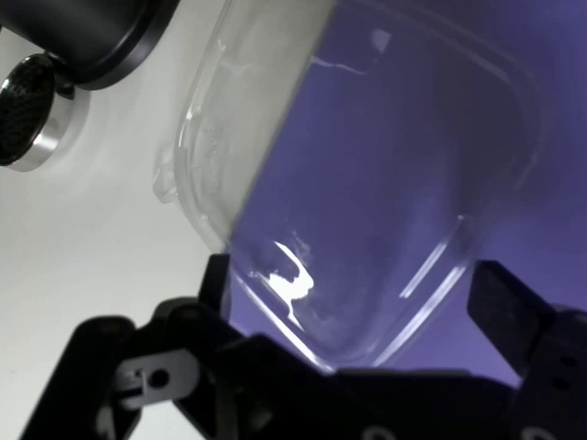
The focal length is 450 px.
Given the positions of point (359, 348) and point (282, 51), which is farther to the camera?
point (282, 51)

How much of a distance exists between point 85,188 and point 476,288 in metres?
0.28

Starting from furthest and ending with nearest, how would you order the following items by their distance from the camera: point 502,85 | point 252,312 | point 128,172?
point 128,172, point 252,312, point 502,85

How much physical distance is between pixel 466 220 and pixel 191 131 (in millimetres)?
176

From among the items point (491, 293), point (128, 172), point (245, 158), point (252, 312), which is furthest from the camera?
point (128, 172)

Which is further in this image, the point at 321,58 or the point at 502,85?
the point at 321,58

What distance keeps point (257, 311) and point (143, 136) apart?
0.514 feet

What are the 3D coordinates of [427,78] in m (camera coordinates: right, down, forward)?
(0.061, -0.065, 0.209)

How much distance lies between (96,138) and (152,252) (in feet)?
0.39

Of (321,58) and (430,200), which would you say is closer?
(430,200)

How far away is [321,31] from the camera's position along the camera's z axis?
24.6 cm

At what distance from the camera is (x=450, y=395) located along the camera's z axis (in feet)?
0.30

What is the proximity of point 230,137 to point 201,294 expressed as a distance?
0.15 m

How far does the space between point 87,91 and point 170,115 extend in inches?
4.04

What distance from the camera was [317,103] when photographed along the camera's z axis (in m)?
0.24

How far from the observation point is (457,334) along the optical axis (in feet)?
0.59

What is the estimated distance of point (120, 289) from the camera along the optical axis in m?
0.28

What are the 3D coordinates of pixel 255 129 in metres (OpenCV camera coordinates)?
(-0.022, -0.052, 0.256)

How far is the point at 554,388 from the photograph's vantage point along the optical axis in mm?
87

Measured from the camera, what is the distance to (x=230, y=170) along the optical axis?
0.850 feet

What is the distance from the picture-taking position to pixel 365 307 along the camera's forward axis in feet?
0.65

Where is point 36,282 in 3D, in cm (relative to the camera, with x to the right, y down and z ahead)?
(-19.8, 4.8, 33.6)

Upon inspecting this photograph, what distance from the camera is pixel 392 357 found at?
0.621 feet
